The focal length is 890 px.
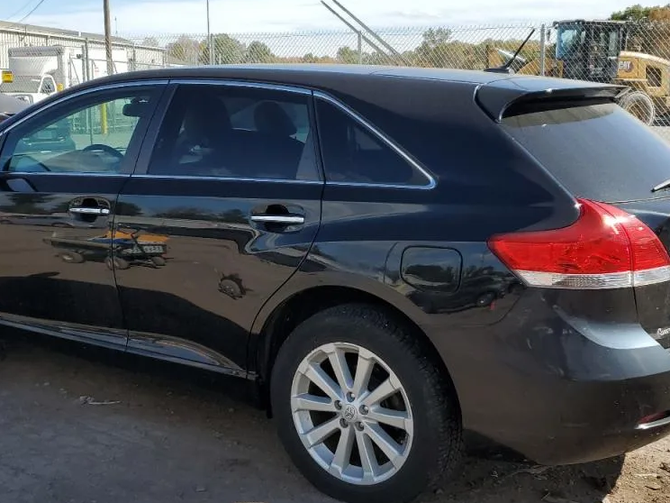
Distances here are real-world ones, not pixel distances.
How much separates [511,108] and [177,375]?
189cm

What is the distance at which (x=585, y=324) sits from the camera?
2.99 metres

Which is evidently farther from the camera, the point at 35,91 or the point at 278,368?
the point at 35,91

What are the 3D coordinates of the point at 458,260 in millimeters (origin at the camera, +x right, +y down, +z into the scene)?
(433, 33, 3120)

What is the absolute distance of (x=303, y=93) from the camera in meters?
3.74

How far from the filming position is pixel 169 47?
1741 cm

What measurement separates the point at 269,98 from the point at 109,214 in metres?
0.95

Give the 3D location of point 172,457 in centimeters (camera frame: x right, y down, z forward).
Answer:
(-74, 93, 398)

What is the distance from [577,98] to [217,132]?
1.54 m

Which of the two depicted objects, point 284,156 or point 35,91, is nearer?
point 284,156

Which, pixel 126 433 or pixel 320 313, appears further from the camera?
pixel 126 433

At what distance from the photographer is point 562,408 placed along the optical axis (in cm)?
302

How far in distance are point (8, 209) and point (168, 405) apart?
130 cm

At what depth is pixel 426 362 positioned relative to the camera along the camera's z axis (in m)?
3.24

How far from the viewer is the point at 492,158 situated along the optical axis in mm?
3206

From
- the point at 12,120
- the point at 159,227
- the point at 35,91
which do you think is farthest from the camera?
the point at 35,91

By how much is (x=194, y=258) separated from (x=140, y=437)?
980 millimetres

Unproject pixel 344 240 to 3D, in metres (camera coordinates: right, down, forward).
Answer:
(0.03, -0.04, 3.37)

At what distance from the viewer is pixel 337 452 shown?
3.51 meters

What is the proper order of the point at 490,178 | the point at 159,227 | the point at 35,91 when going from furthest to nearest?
the point at 35,91
the point at 159,227
the point at 490,178

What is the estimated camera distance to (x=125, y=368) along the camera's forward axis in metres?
4.22

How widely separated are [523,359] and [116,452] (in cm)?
199

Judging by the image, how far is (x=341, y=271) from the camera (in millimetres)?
3355
